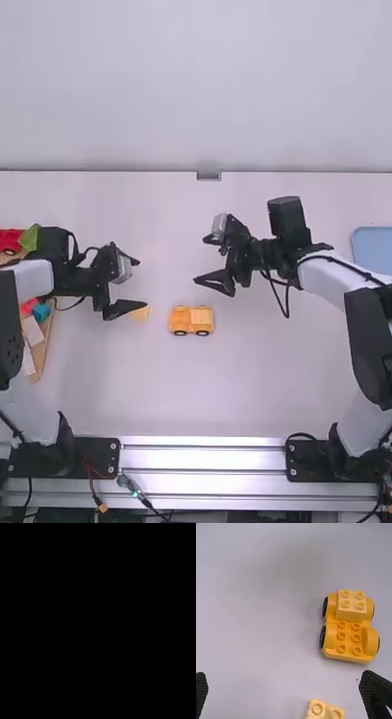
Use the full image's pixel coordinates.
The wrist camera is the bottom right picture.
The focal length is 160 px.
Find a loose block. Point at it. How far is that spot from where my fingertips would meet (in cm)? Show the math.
Where the fingertips would meet: at (284, 680), depth ~ 9.5 cm
Loose block: at (324, 711), depth ~ 14.0 cm
Ahead = object depth - fingertip depth = 14.0 - 9.5 = 4.5 cm
Right of the fingertips ~ 3.6 cm
Down from the fingertips ~ 4.4 cm
Total distance = sqrt(ahead**2 + right**2 + down**2) = sqrt(4.5**2 + 3.6**2 + 4.4**2) = 7.3 cm
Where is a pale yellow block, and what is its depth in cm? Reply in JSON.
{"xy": [351, 606], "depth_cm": 18.3}
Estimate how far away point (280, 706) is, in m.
0.162
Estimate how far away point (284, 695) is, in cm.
16.8
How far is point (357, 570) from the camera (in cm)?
28.0
